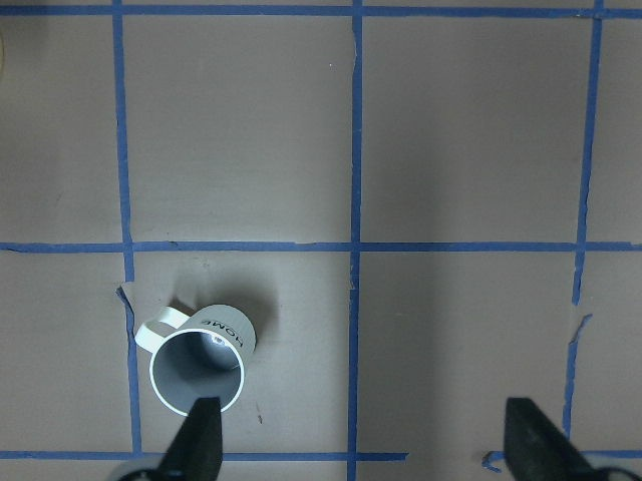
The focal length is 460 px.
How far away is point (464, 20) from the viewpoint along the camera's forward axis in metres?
0.47

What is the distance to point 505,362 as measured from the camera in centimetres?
51.1

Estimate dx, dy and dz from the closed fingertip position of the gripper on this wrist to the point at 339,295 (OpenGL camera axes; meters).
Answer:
(0.003, -0.001, -0.339)

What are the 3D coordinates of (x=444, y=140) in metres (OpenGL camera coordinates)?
(0.123, 0.102, -0.480)

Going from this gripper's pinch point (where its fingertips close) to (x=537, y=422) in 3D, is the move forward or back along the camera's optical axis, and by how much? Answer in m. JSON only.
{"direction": "back", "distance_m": 0.033}

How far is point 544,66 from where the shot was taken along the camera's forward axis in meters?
0.47

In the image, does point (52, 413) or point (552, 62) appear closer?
point (552, 62)

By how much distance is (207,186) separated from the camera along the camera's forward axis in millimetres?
483

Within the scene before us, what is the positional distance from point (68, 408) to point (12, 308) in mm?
126

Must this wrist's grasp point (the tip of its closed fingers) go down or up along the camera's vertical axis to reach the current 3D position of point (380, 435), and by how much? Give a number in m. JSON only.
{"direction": "down", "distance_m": 0.161}

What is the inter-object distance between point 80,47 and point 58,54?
0.078ft

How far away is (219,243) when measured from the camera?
49.1cm

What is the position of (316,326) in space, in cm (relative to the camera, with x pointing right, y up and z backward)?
(-1.0, -9.4, -50.4)

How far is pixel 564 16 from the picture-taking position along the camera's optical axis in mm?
465

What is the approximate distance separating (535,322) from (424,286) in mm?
128

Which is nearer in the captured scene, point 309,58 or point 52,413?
point 309,58

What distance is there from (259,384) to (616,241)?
416mm

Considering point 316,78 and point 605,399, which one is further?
point 605,399

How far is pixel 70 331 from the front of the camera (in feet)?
1.65

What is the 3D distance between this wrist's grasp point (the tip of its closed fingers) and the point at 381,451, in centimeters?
40.8

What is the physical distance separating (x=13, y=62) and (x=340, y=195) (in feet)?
1.17

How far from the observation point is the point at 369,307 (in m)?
0.50

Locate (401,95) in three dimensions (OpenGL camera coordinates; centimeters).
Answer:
(7.8, 14.7, -47.4)

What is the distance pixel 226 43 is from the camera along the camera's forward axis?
0.47m

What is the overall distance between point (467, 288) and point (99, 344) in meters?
0.40
